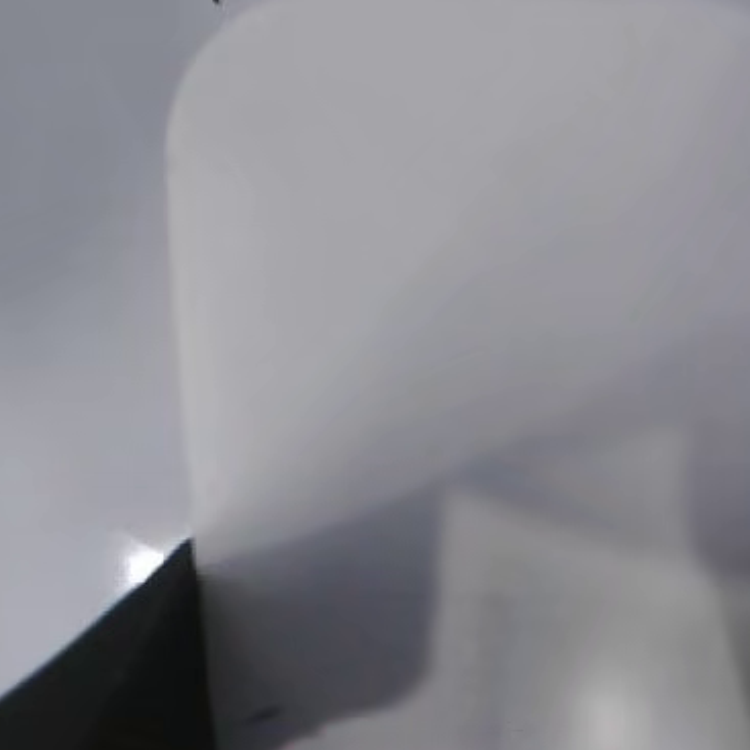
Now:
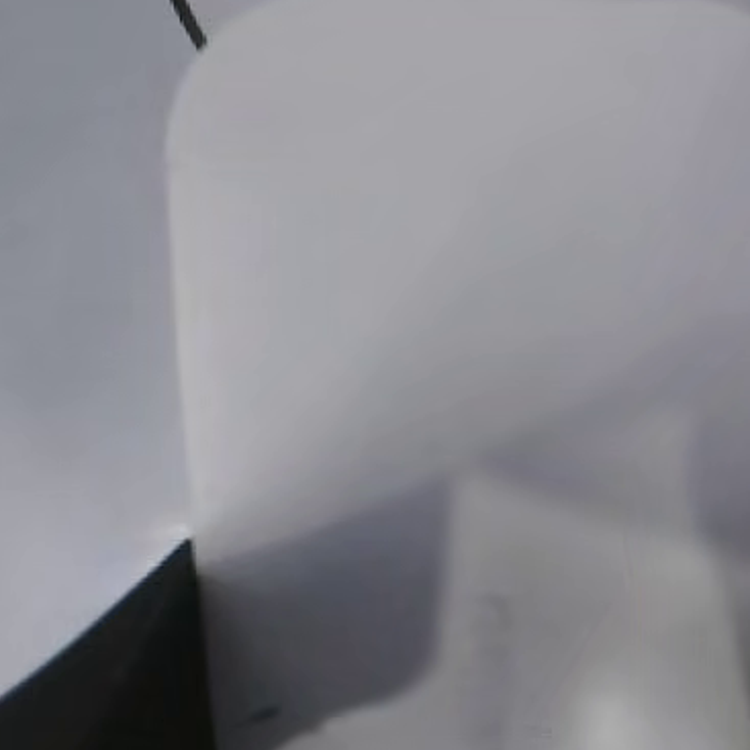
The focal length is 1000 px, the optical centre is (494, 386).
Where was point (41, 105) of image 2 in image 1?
[34, 11]
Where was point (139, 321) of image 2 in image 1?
[127, 226]
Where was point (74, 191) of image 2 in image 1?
[64, 96]
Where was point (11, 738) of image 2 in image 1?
on the gripper
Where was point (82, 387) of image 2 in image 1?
[72, 291]
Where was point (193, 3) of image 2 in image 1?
out of view
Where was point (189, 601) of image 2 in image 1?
on the gripper
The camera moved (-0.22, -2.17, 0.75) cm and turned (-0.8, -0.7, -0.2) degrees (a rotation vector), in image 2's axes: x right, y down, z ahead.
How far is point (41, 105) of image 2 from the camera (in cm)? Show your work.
In image 1: (34, 11)
Lens distortion: small
With the camera's turn undone = (34, 11) rotated by (0.8, 0.7, 0.2) degrees = (48, -4)
Shift in y = -4 − 105 = -109 px
Pixels from centre = -4 − 386 = -390 px
Depth = (focal length × move down − pixels from centre × move ahead) ÷ shift = (1000 × (-2.17) − (-390) × 0.75) ÷ (-109) = (-2170 − (-292.5)) ÷ (-109) = -1877.5 ÷ (-109) = 17.2 cm
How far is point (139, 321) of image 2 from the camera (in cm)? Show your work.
In image 1: (127, 226)
Lens distortion: small
With the camera's turn undone = (127, 226) rotated by (0.8, 0.7, 0.2) degrees = (141, 211)
Shift in y = 211 − 321 = -110 px
Pixels from centre = 211 − 386 = -175 px
Depth = (focal length × move down − pixels from centre × move ahead) ÷ shift = (1000 × (-2.17) − (-175) × 0.75) ÷ (-110) = (-2170 − (-131.25)) ÷ (-110) = -2038.75 ÷ (-110) = 18.5 cm
